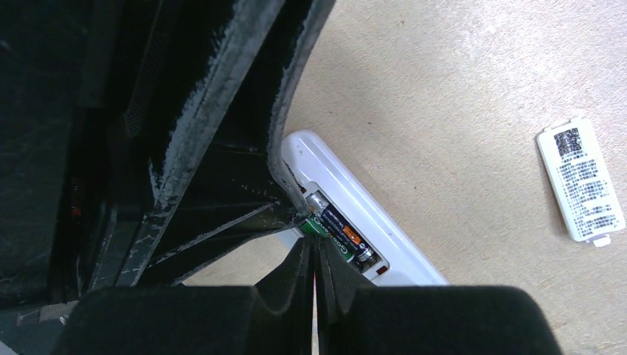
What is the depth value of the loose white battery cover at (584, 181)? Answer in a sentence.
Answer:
The loose white battery cover at (584, 181) sits about 151 mm away.
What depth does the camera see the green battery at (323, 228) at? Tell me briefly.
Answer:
Maybe 151 mm.
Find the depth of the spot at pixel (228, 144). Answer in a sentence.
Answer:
The spot at pixel (228, 144) sits about 64 mm away.
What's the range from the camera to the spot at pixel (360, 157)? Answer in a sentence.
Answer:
I'd estimate 163 mm.
